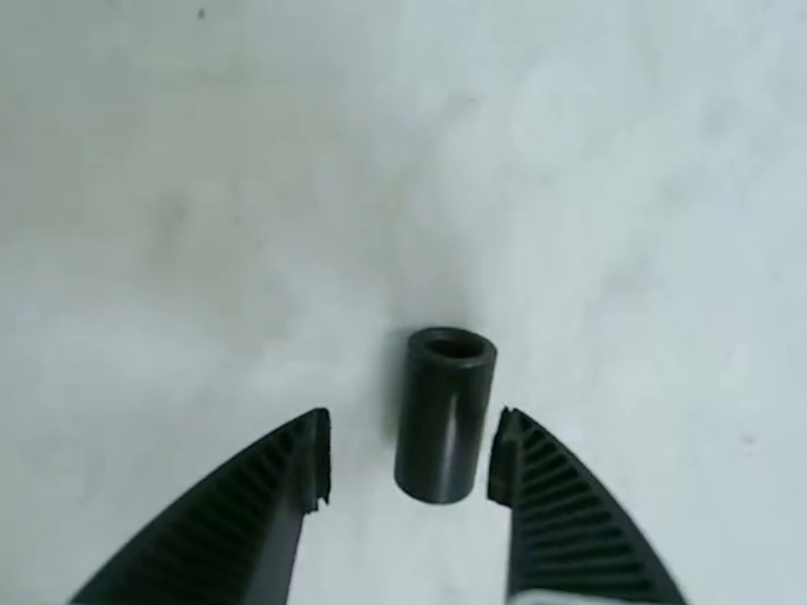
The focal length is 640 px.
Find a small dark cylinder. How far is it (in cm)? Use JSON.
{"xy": [444, 349], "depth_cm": 14.2}
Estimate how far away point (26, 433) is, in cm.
16.0
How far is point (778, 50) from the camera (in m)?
0.12
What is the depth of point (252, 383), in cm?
15.4
